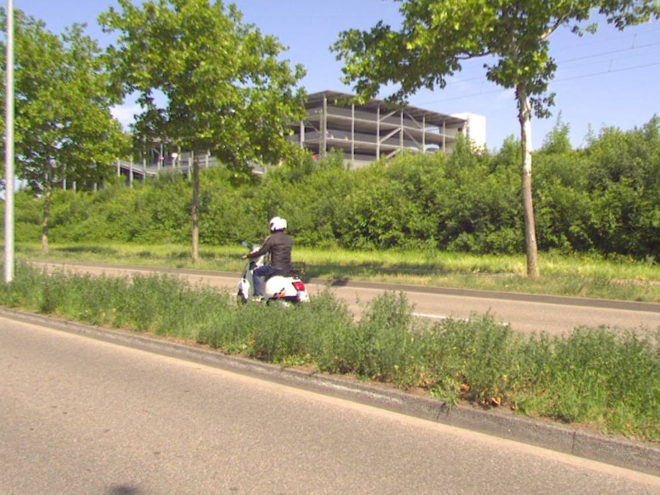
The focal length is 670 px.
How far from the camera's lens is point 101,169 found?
123ft

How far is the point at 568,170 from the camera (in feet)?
95.4

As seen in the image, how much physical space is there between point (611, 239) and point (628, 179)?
3868mm

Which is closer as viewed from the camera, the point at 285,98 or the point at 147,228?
the point at 285,98

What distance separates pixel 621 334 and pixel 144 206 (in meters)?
55.6

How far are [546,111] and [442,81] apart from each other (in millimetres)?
3513

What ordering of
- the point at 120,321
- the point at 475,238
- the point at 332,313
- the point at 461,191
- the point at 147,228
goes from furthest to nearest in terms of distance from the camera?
the point at 147,228
the point at 461,191
the point at 475,238
the point at 120,321
the point at 332,313

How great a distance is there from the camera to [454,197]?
107 ft

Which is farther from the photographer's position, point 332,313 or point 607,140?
point 607,140

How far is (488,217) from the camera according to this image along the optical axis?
29.3 metres

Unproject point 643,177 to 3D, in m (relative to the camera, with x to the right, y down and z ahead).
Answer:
(12.97, -2.82, 26.46)

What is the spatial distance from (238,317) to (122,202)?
201 ft

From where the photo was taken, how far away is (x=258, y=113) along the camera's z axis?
24.5 metres

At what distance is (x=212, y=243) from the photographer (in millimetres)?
43700

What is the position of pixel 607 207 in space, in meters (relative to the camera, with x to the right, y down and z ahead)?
(10.62, -1.47, 24.62)

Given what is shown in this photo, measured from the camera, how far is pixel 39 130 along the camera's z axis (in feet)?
118

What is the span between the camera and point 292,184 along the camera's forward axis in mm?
45686

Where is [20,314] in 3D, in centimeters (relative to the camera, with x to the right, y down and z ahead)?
(-487, 102, 1136)

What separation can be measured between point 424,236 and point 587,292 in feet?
62.8

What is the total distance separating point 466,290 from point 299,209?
27.8 meters

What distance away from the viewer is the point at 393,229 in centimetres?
3421

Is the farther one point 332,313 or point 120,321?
point 120,321

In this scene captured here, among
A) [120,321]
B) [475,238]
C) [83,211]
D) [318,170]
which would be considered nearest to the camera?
[120,321]
